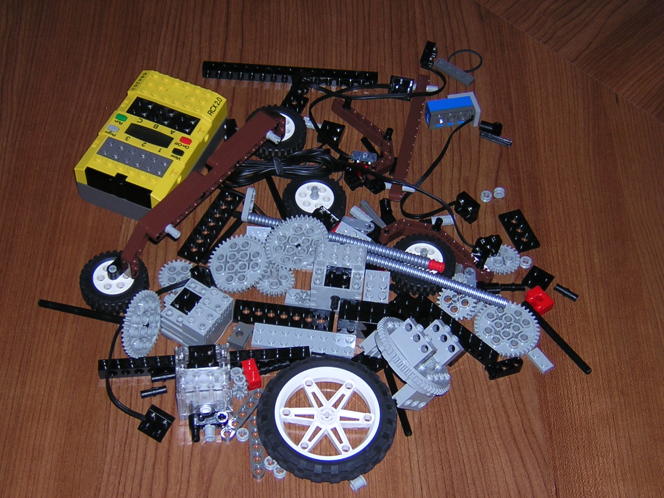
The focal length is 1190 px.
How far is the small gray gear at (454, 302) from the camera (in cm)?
76.0
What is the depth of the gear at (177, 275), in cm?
76.0
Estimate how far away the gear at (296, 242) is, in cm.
75.7
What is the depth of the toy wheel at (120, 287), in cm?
75.5
